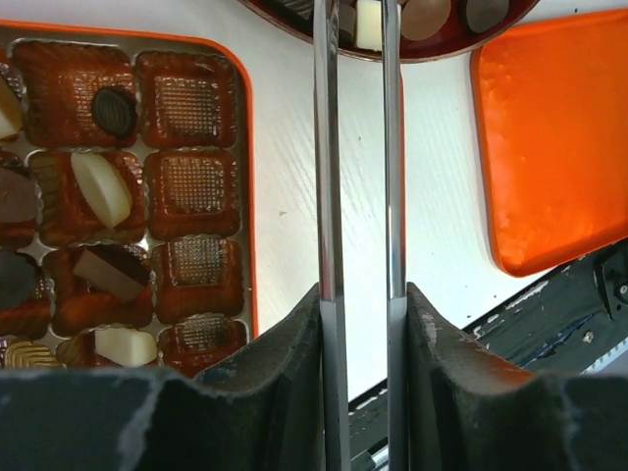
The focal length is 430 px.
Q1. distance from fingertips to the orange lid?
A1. Approx. 27.6 centimeters

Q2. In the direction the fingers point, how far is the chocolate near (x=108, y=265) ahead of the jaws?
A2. Approx. 4.2 centimeters

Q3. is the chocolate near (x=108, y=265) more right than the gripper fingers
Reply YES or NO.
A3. NO

